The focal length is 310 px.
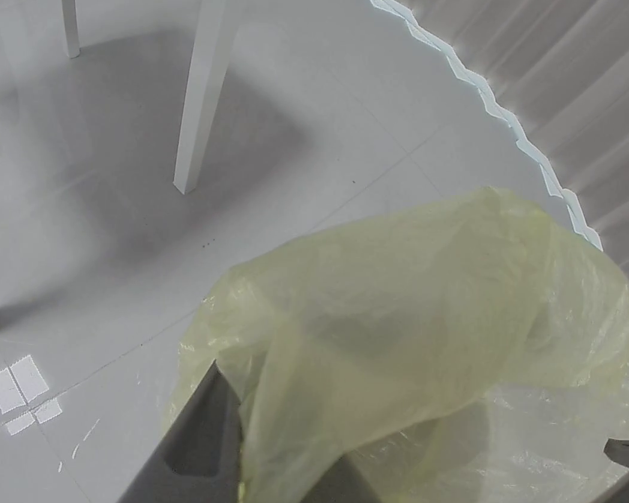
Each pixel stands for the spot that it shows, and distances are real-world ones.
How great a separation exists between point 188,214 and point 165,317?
0.147 m

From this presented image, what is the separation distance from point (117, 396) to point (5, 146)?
396 mm

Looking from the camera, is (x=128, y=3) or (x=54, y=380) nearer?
(x=54, y=380)

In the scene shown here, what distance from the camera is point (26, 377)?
254 mm

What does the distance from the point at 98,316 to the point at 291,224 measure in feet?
0.995

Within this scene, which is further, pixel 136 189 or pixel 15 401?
pixel 136 189

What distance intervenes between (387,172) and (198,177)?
380 millimetres

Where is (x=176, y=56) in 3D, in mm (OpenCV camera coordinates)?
(-260, -382, 492)

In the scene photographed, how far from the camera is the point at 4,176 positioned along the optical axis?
29.0cm

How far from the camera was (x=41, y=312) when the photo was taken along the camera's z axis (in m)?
0.283

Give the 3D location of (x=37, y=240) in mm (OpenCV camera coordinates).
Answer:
(-348, 1, 299)

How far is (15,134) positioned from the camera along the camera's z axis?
0.308m

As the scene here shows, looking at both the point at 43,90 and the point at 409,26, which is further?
the point at 409,26

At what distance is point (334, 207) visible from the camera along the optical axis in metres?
0.534

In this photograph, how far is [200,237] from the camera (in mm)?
410

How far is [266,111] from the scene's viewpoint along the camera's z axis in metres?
0.542

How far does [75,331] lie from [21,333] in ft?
0.229

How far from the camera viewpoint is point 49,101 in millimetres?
347

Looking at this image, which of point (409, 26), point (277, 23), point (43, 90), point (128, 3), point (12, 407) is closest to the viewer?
point (12, 407)

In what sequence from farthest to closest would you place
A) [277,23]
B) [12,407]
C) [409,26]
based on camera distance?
[409,26]
[277,23]
[12,407]

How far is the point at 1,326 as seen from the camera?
0.252 m

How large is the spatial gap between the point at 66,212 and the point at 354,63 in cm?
75.9

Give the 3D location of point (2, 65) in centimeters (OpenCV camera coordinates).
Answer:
(-55.3, -32.0, 31.1)
